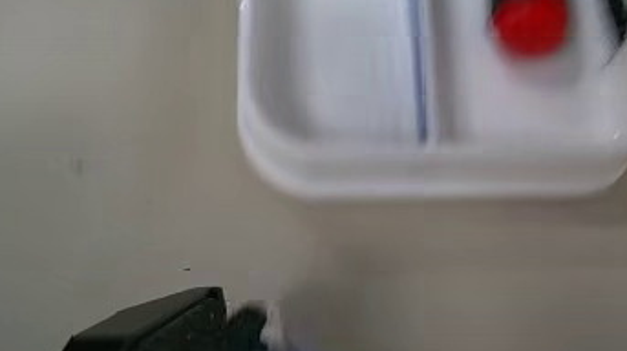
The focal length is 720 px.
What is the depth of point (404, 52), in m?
0.142
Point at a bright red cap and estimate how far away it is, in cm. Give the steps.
Location: (531, 22)
Edge pixels: (497, 34), (566, 16)
Size in pixels = √((566 - 497)² + (34 - 16)²) = 71 px
True size ≈ 1.3 cm
Distance from the camera = focal length × true size / size in pixels = 720 × 1.3 / 71 = 13.2 cm
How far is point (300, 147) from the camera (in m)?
0.116
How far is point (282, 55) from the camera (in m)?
0.139
